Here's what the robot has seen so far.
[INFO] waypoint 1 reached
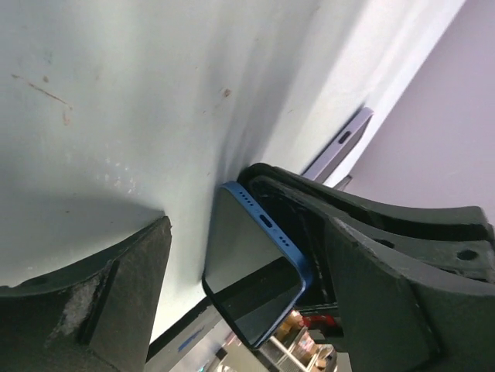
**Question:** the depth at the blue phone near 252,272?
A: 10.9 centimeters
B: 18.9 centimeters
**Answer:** B

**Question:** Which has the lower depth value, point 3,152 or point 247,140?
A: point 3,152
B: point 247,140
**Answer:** A

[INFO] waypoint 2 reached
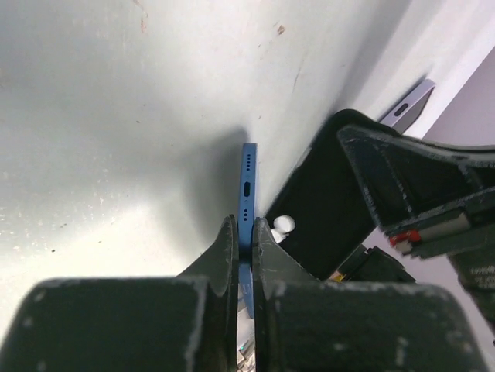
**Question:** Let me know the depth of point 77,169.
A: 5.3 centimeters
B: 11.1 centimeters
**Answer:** B

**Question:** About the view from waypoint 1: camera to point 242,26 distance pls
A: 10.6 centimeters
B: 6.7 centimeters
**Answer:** A

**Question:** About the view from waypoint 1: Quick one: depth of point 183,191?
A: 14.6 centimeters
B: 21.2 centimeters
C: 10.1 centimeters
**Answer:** A

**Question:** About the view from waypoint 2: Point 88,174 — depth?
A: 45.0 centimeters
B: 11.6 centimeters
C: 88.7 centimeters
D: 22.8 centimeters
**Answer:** B

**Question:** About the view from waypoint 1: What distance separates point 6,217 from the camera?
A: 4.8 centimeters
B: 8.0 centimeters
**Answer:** B

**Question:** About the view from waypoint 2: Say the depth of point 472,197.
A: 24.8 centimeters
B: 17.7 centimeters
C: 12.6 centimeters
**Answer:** B

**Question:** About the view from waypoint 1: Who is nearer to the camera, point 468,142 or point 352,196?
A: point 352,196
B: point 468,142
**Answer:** A

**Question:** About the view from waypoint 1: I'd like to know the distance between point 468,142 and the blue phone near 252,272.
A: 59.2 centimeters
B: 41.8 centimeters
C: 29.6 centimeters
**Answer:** A

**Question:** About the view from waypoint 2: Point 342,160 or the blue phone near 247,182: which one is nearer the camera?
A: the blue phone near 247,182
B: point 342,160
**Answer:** A

